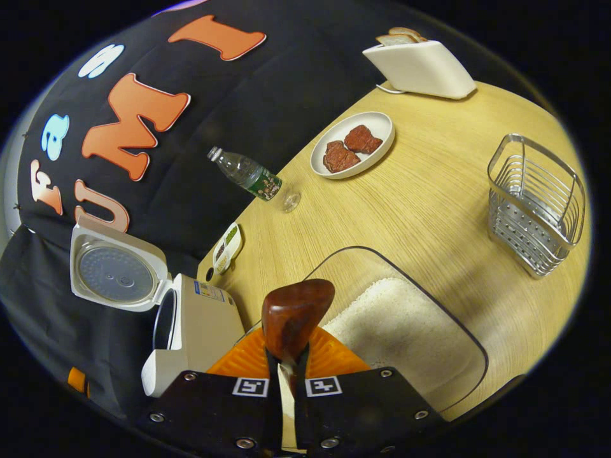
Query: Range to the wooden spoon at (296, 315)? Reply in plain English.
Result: Maybe 8.2 cm.
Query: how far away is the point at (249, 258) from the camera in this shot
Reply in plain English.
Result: It's about 49.1 cm away.
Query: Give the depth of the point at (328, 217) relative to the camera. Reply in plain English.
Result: About 36.1 cm.
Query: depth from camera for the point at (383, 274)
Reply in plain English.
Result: Estimated at 23.1 cm.
